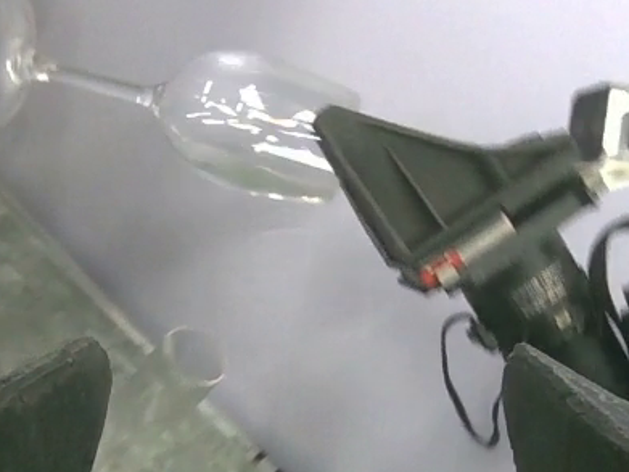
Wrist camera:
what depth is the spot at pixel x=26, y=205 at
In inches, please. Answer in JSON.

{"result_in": 34.6}

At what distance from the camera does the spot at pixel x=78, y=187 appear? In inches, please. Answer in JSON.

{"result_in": 33.2}

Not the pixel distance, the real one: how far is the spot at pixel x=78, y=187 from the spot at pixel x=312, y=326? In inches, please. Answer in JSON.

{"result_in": 13.0}

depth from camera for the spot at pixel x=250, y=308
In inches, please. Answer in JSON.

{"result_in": 31.6}

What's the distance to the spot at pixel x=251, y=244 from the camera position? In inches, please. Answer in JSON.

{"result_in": 30.7}

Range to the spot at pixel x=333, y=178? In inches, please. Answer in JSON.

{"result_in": 13.8}

